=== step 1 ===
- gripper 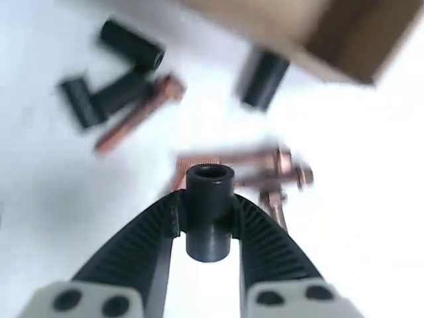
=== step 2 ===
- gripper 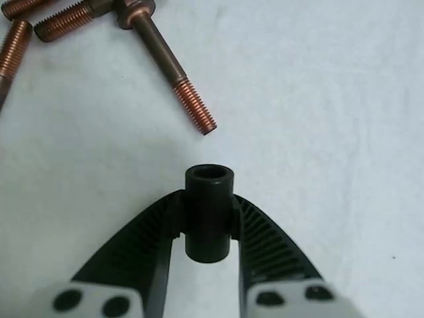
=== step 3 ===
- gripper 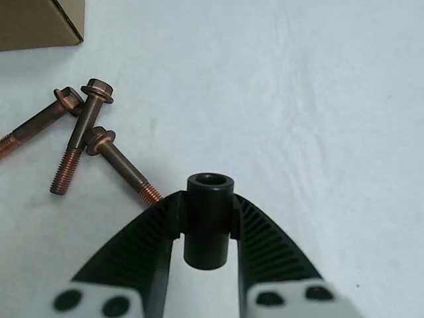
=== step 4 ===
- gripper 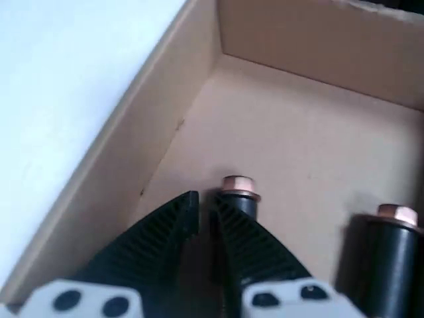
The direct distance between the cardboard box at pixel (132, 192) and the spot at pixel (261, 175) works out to 0.06 meters.
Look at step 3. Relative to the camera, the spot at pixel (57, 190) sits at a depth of 0.18 meters.
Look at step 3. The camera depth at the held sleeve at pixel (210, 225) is 0.13 meters.
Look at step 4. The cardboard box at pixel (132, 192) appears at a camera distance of 0.14 meters.
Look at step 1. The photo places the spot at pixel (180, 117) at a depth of 0.20 meters.
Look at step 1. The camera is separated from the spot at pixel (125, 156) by 0.21 meters.
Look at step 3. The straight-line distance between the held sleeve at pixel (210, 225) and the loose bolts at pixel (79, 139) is 0.11 meters.
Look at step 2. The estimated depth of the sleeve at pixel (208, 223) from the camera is 0.12 meters.
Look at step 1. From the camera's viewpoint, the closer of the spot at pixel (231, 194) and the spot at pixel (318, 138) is the spot at pixel (231, 194).
